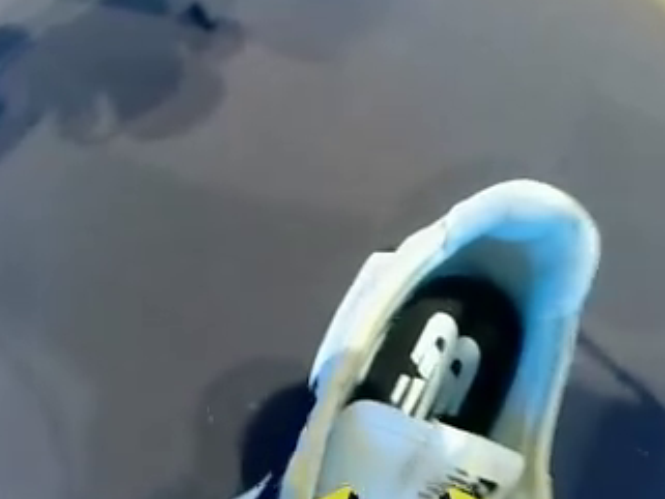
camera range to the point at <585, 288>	11.8 centimetres
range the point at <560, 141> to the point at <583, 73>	10.2 centimetres
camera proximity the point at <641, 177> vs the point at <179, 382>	the point at <179, 382>
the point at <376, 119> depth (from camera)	26.7 centimetres
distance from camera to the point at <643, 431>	21.0 centimetres
